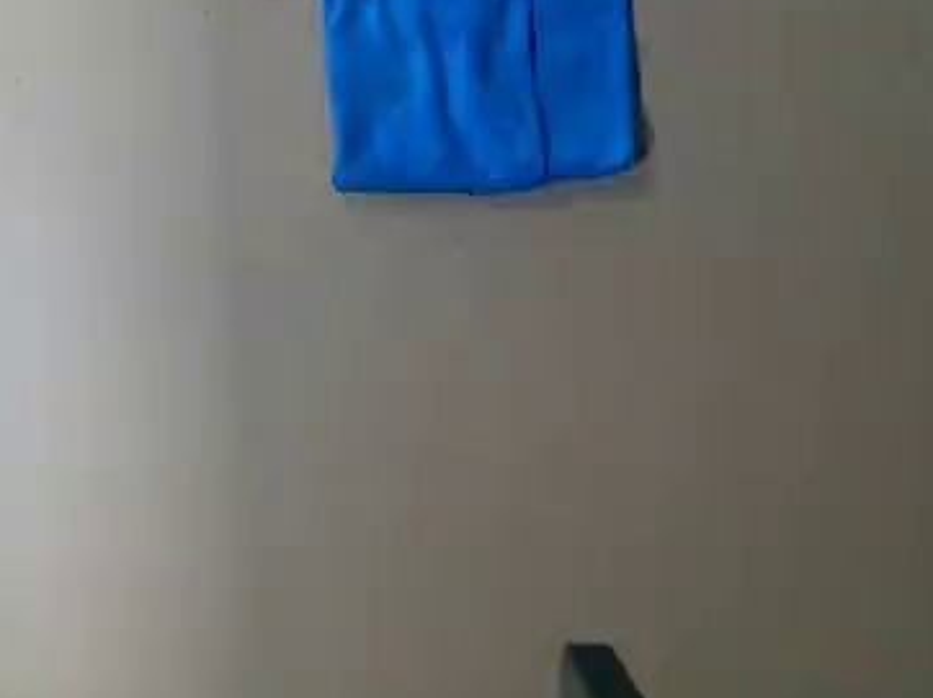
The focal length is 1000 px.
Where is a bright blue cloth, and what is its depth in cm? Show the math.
Pixel: (475, 34)
Endpoints: (323, 30), (629, 8)
Apparent span = sqrt((629 - 323)^2 + (30 - 8)^2) = 307 px
Real span: about 17.0 cm
Depth = focal length * real span / apparent span = 1000 * 17.0 / 307 = 55.4 cm
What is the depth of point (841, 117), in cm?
56.2
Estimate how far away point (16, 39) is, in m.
0.57
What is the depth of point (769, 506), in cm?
60.1
